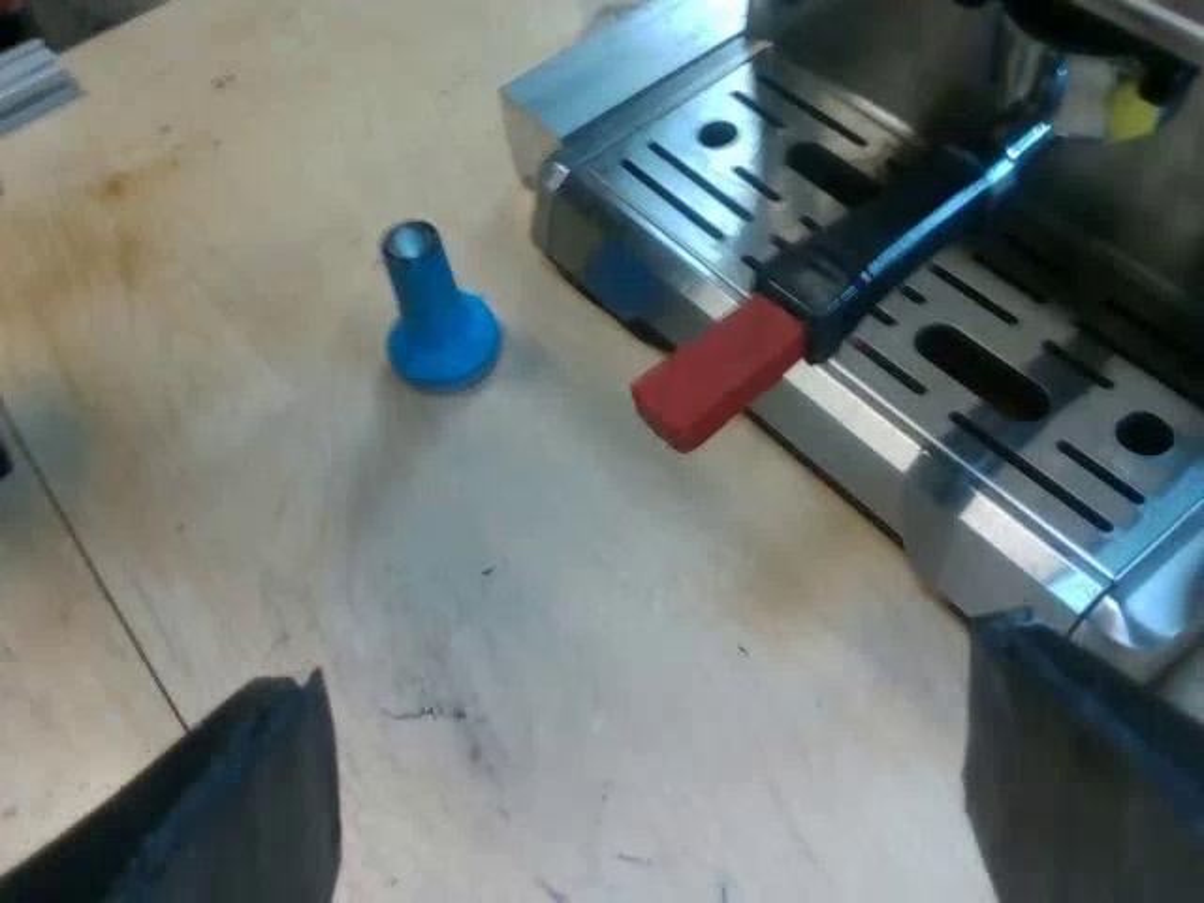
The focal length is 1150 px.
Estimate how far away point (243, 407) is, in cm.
51.4
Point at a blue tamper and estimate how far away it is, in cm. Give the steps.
Location: (437, 322)
Endpoints: (437, 230), (447, 390)
Apparent size = sqrt((447 - 437)^2 + (390 - 230)^2) = 160 px
Real size ≈ 7.0 cm
Distance from the camera = focal length * real size / apparent size = 1150 * 7.0 / 160 = 50.3 cm
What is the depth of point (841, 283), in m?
0.307
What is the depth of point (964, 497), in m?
0.385
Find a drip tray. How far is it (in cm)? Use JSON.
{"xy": [651, 132], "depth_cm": 50.6}
